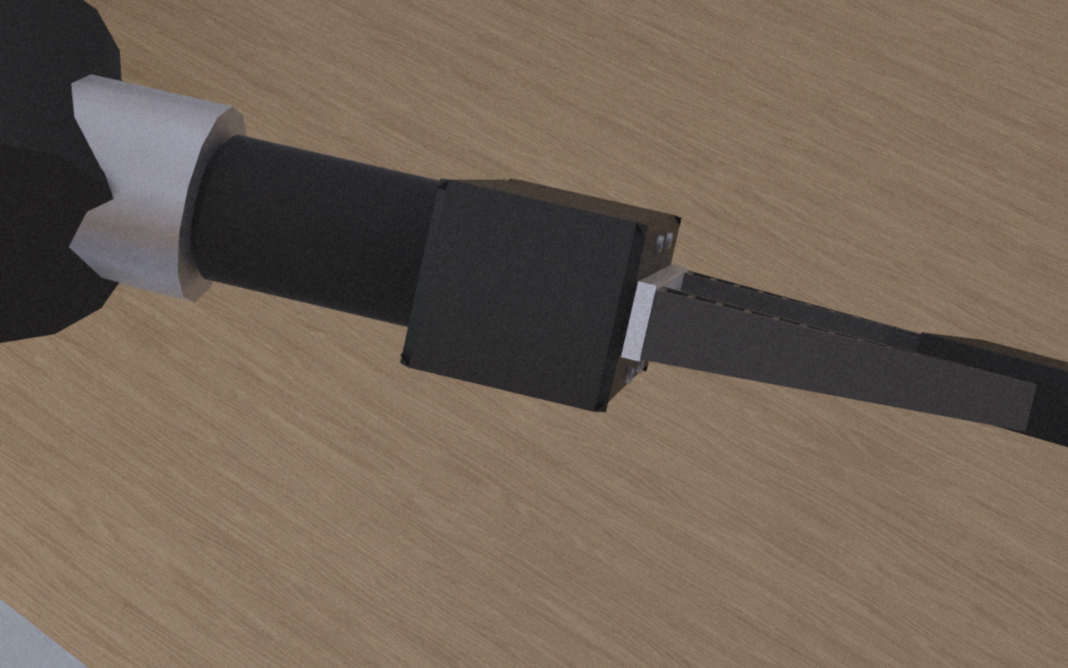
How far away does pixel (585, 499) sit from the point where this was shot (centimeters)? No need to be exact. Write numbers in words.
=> Two hundred centimetres
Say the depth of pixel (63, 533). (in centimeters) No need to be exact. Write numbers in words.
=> Two hundred centimetres
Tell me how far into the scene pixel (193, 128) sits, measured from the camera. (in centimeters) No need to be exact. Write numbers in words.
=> Sixty-three centimetres
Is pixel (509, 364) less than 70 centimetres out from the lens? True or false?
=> True
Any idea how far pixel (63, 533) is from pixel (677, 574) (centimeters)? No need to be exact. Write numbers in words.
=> Fifty-seven centimetres
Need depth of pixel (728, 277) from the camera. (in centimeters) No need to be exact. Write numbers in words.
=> Two hundred twenty centimetres
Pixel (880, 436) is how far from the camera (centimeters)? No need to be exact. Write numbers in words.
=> Two hundred four centimetres
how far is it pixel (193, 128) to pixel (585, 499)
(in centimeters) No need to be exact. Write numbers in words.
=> One hundred forty centimetres
